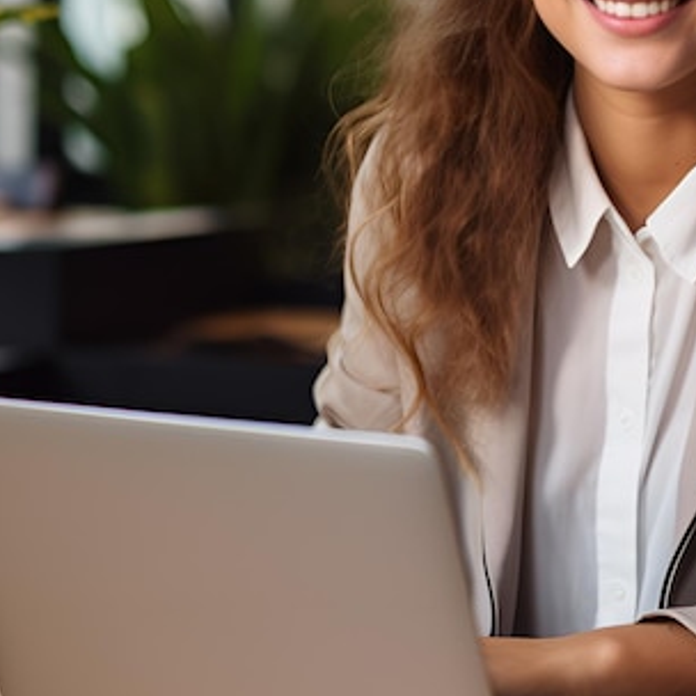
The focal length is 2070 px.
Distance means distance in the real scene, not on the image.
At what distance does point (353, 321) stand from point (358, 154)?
0.21m

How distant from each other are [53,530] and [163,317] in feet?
7.92

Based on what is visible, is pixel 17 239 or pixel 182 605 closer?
pixel 182 605

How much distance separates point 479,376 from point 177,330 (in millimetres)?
1927

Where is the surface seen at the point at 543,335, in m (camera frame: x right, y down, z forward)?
(0.17, -0.01, 1.75)

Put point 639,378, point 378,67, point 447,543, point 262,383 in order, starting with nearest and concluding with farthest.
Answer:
point 447,543 < point 639,378 < point 378,67 < point 262,383

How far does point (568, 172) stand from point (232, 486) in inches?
31.6

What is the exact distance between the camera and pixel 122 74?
4.62 m

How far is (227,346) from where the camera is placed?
3310 mm

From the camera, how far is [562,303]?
176cm

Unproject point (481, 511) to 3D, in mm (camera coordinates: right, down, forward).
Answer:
(109, 133, 1695)

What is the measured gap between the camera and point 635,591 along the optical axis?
1.69m

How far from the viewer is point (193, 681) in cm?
115

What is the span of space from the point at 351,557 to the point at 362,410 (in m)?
0.76

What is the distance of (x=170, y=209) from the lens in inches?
182

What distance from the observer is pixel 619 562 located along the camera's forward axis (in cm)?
170

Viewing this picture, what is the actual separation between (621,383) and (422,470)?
72 cm

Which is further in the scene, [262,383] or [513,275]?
[262,383]

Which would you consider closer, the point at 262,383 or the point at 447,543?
the point at 447,543

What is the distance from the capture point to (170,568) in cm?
113

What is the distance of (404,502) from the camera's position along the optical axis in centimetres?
103

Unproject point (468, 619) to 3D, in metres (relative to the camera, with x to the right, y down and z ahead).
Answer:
(0.06, 0.14, 1.05)

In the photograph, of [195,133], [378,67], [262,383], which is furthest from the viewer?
[195,133]
